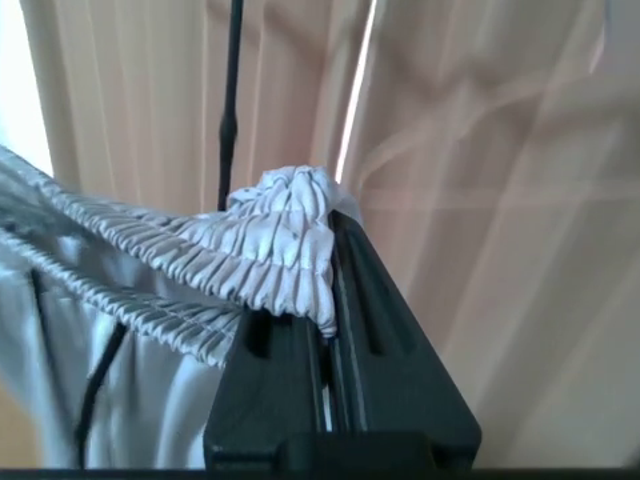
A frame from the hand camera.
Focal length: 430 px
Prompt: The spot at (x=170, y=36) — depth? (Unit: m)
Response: 0.849 m

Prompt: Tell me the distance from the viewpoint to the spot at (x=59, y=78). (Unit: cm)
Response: 109.0 cm

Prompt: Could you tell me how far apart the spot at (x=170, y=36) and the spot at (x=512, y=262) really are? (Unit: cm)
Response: 77.0 cm

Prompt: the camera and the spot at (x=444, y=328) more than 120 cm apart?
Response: nope

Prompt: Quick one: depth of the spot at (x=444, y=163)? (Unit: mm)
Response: 716 mm

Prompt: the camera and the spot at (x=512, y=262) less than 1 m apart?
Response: yep

